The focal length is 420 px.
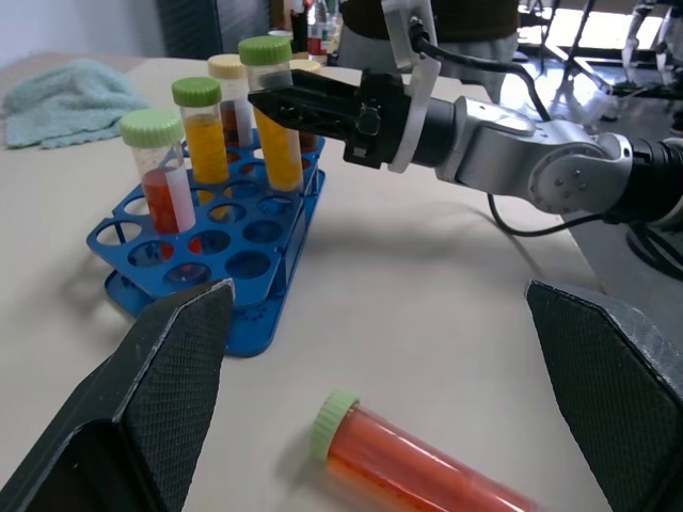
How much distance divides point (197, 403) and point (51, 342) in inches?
9.38

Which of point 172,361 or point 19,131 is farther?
point 19,131

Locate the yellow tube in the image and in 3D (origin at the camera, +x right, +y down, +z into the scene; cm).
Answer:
(280, 138), at (-4.5, -8.5, 30.3)

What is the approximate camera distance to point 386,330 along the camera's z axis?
0.278 metres

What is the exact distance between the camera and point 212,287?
0.088 metres

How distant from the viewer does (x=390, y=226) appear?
1.234 feet

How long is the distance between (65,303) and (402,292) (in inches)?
9.24

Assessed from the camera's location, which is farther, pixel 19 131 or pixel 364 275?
pixel 19 131

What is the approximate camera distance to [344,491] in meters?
0.197

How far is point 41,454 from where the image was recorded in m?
0.053

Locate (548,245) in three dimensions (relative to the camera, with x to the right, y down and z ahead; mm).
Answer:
(178, -9, 365)

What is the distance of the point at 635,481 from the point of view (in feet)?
0.213

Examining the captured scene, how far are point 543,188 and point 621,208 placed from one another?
0.203 feet

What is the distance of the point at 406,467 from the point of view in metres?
0.185

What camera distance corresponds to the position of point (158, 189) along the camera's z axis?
257 mm

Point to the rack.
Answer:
(271, 280)

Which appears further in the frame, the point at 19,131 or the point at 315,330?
the point at 19,131

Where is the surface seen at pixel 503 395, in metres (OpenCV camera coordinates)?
(0.093, 0.081, 0.242)

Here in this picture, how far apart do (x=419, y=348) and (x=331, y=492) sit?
0.104m
